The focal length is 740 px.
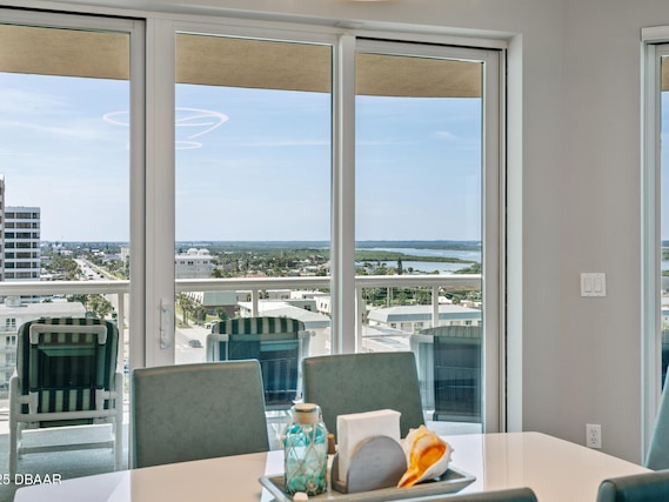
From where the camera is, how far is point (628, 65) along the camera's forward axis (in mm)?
3456

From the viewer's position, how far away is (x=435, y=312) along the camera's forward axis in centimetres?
359

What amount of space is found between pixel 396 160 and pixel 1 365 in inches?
76.1

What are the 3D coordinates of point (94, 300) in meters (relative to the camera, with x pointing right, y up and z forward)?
(-1.00, -0.21, 3.09)

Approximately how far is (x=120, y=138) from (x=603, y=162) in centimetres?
222

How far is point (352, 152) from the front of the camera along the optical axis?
3.40 metres

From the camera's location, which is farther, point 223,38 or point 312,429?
point 223,38

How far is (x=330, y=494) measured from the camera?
170 centimetres

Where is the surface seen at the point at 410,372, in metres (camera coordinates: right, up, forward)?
(0.27, -0.42, 2.56)

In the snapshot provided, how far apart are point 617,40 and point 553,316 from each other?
1348mm

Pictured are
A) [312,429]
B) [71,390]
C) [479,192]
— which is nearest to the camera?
[312,429]

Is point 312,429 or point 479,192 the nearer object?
point 312,429

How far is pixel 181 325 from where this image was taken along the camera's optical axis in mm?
3196

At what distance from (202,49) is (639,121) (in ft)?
6.69

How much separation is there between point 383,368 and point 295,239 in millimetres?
1004

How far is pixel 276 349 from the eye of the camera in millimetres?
3330

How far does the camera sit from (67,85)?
3.03 m

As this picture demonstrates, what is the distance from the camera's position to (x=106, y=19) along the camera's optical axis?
10.1 ft

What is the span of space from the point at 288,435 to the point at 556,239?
228cm

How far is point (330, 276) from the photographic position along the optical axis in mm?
3411

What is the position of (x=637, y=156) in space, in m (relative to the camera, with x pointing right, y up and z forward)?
(1.43, 0.44, 3.45)

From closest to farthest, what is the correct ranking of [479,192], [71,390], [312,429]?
[312,429], [71,390], [479,192]
